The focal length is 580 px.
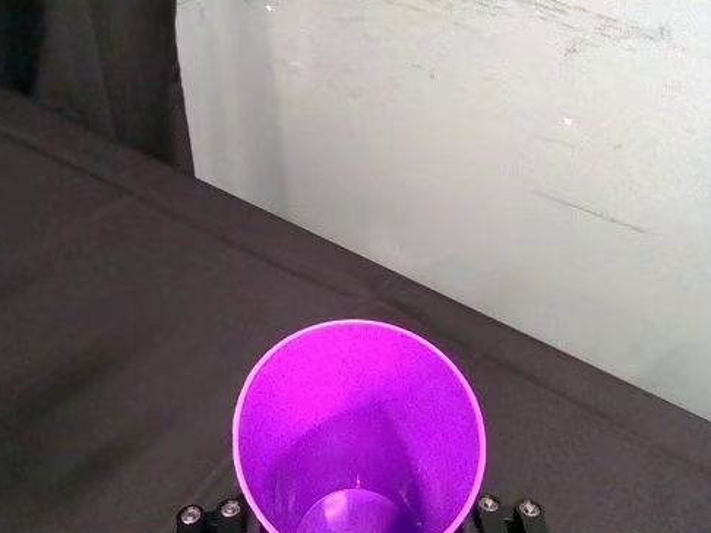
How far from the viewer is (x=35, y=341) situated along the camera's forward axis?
0.393 metres

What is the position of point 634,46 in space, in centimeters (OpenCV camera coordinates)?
(24.6, -19.5, 52.8)

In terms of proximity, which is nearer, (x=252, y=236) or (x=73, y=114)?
(x=252, y=236)

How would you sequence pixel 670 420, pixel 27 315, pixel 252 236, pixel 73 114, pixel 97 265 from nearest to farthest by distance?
pixel 670 420 < pixel 27 315 < pixel 97 265 < pixel 252 236 < pixel 73 114

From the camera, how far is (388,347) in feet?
0.549

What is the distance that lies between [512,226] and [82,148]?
1.617 ft

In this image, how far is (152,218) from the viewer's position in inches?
20.04

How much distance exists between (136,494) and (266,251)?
0.225 m

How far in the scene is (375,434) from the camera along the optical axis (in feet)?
0.602

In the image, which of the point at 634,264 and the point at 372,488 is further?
the point at 634,264

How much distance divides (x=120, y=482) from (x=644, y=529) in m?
0.295

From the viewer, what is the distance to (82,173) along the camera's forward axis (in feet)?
1.826

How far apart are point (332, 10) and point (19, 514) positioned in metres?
0.609

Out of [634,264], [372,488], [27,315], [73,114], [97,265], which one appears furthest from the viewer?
[73,114]

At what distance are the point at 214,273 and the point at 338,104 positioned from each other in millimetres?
380

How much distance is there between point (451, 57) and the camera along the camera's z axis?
25.00 inches

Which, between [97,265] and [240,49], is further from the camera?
[240,49]

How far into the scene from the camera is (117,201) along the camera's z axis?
0.525 m

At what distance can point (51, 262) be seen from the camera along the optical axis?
457 mm

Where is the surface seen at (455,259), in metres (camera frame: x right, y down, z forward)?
(0.132, -0.008, 0.778)

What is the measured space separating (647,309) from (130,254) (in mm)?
544

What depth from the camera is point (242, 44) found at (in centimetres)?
80.5

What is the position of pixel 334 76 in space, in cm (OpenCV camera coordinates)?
(-2.8, -24.2, 73.9)
